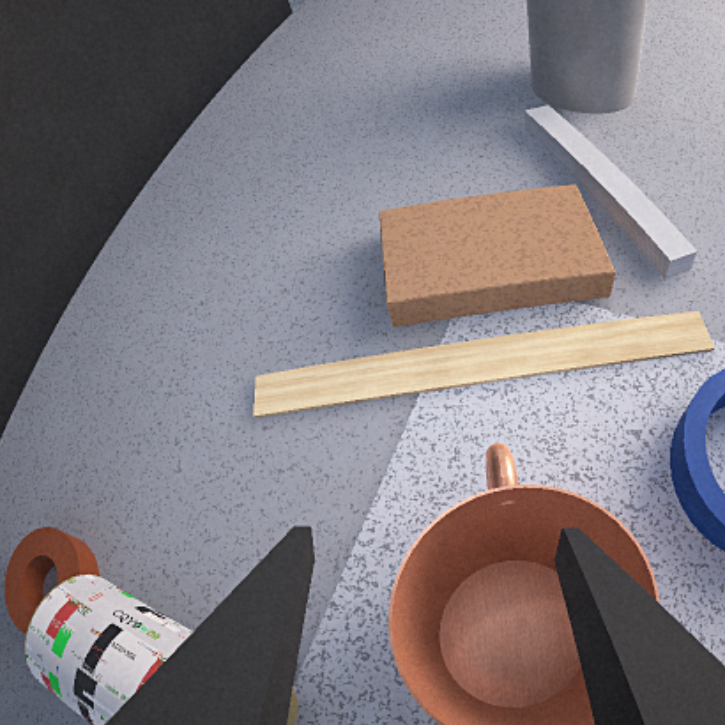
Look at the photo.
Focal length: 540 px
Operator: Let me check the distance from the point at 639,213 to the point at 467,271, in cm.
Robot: 13 cm.
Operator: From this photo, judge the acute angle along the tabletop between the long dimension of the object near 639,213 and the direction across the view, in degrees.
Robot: 72 deg.
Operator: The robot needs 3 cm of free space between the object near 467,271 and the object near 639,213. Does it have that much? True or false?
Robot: False.
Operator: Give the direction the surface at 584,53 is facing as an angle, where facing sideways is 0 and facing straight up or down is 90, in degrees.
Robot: 1 deg.
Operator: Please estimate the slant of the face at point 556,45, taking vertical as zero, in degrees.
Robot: 1 deg.
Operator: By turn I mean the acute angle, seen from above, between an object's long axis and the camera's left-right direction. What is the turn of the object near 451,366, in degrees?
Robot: 3 deg.
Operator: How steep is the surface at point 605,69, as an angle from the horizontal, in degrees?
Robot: 89 deg.
